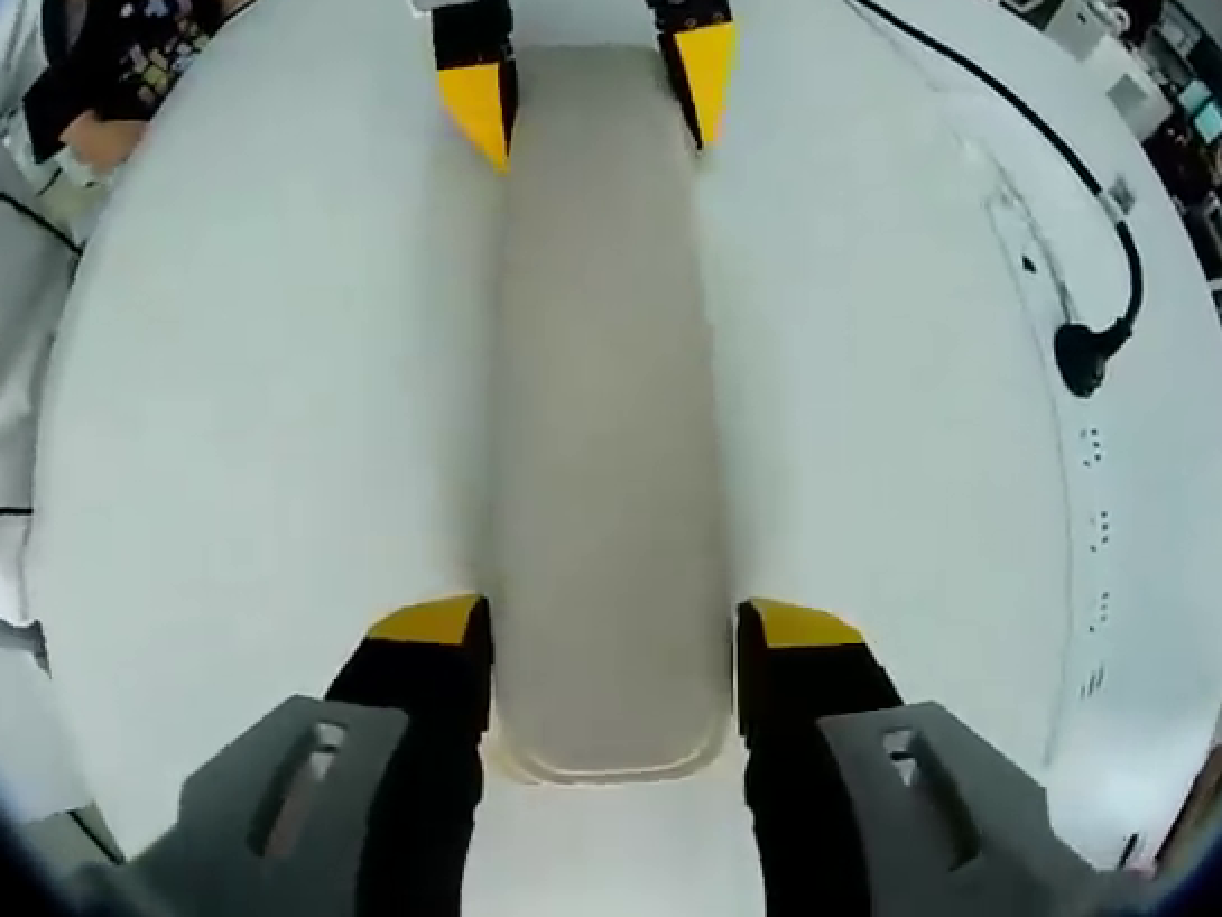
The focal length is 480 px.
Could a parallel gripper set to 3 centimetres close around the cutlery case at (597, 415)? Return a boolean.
False

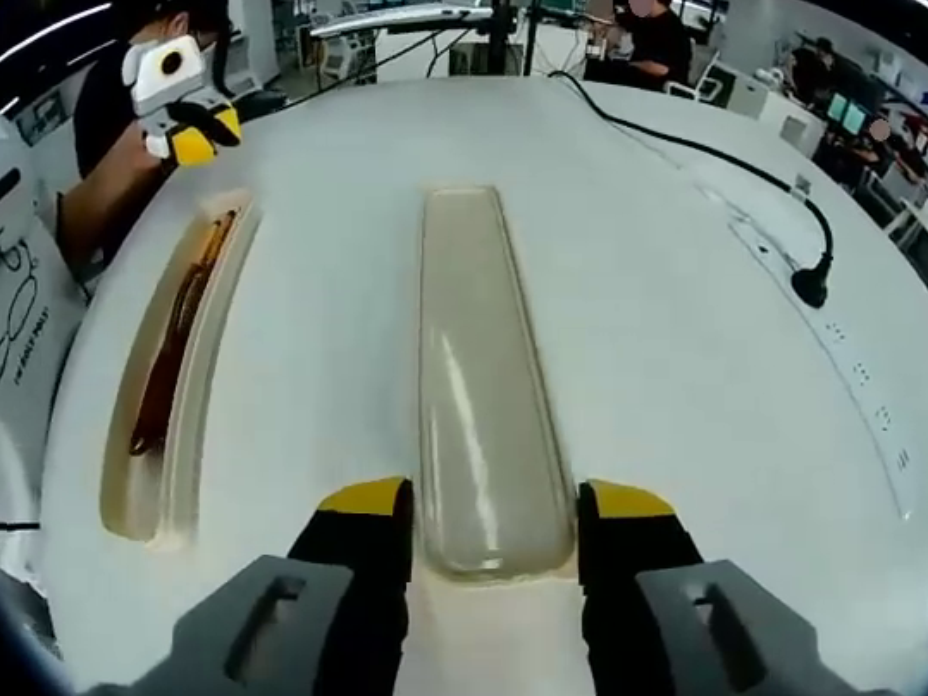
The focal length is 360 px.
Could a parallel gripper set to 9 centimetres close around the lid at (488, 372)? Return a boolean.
True

